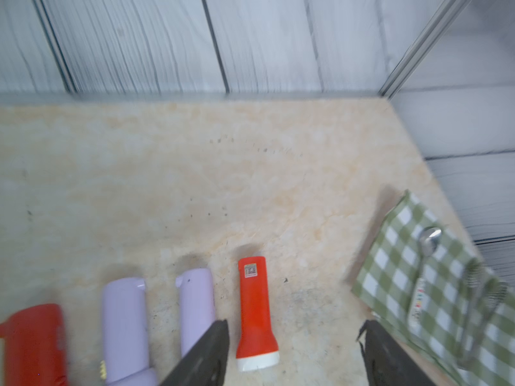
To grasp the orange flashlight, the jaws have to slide left.
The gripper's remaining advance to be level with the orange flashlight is 110 millimeters.
